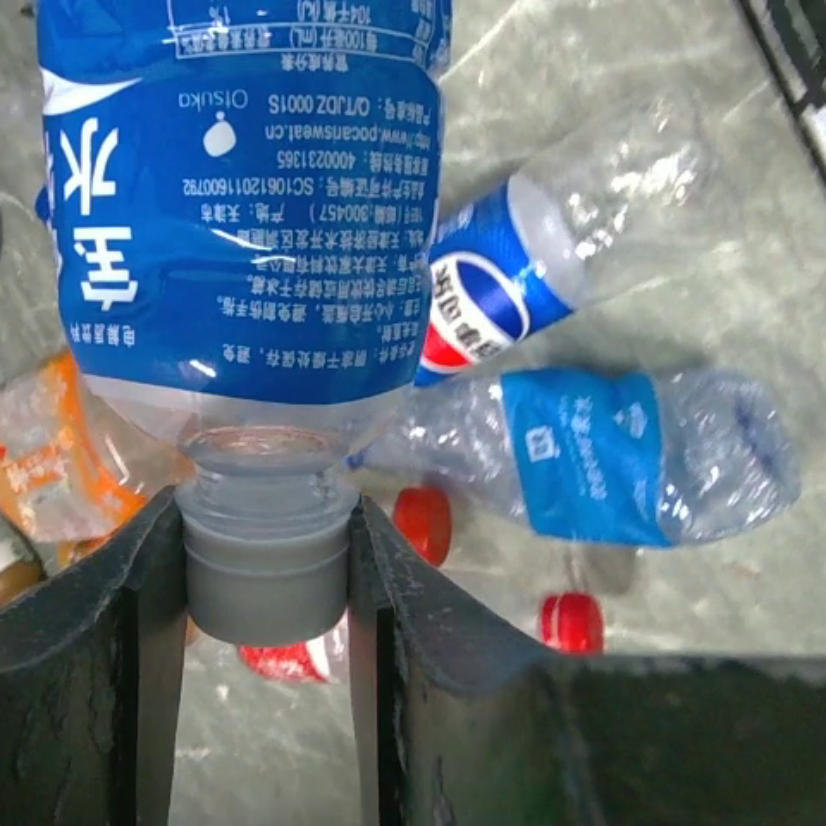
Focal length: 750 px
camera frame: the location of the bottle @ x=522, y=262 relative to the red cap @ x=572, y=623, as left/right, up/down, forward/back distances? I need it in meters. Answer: 0.036 to the left, 0.146 up, 0.049 back
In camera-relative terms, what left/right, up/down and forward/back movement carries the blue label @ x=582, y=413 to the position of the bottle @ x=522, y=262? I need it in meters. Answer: 0.028 to the left, 0.055 up, 0.017 back
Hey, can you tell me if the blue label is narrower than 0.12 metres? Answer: Yes
